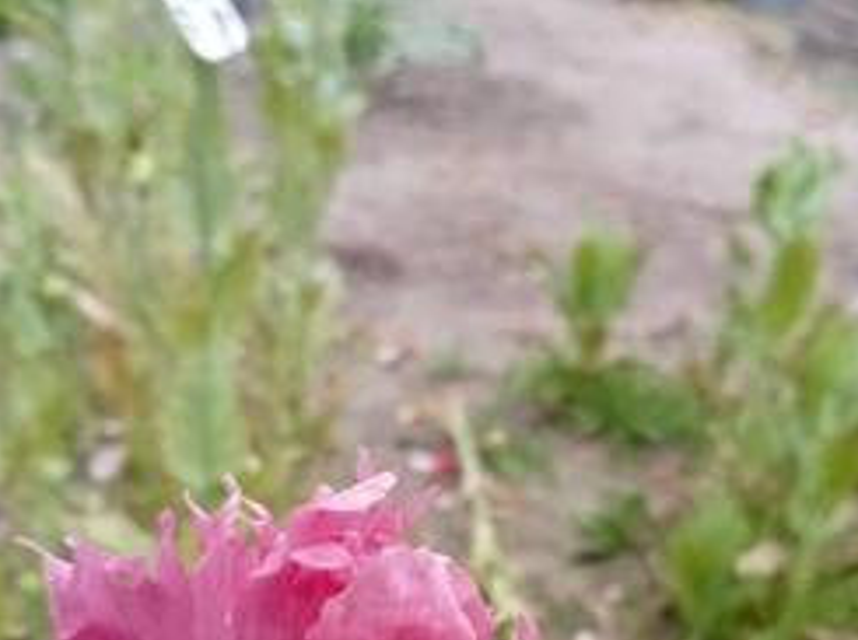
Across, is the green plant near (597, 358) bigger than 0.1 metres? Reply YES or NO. YES
